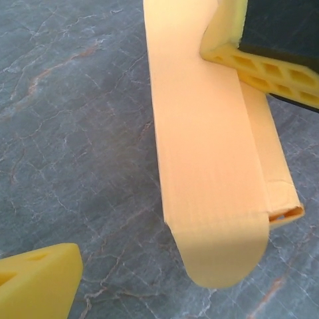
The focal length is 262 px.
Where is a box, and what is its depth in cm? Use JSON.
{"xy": [209, 153], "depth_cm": 10.4}
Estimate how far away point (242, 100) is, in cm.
11.0
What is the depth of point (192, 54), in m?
0.122
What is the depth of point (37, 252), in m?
0.082
